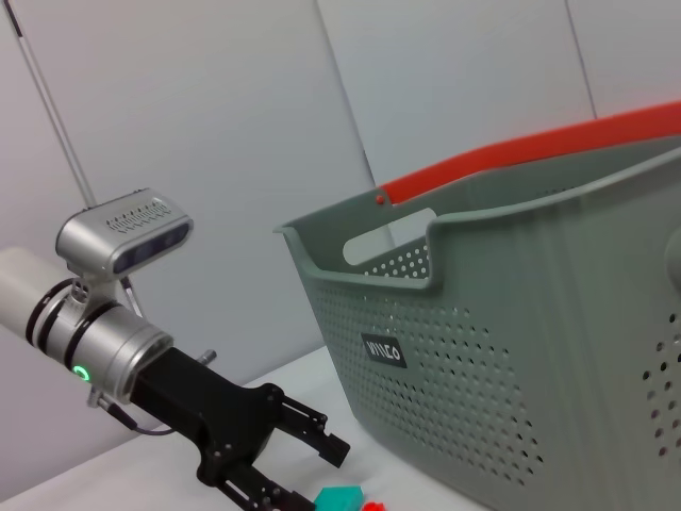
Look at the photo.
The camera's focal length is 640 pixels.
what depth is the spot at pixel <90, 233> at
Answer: Looks like 43.4 centimetres.
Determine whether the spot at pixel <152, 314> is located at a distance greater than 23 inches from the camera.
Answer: yes
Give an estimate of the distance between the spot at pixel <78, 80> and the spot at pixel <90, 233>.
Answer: Looks like 40.3 centimetres.
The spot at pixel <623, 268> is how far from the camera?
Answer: Roughly 29.0 centimetres from the viewpoint.
